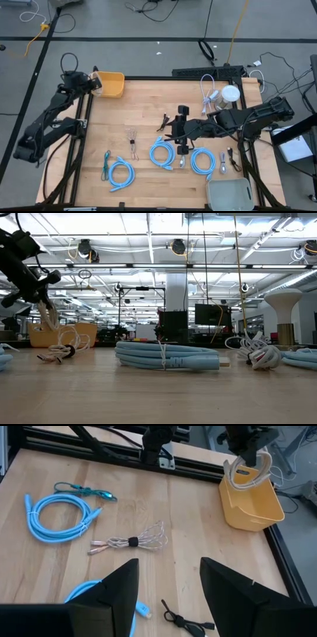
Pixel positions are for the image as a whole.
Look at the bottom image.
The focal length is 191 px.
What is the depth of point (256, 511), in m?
0.602
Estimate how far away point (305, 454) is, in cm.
303.5
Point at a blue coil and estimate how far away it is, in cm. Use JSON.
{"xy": [56, 517], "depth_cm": 43.3}
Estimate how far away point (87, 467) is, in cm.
53.9
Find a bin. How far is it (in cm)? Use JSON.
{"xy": [255, 502], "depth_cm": 61.6}
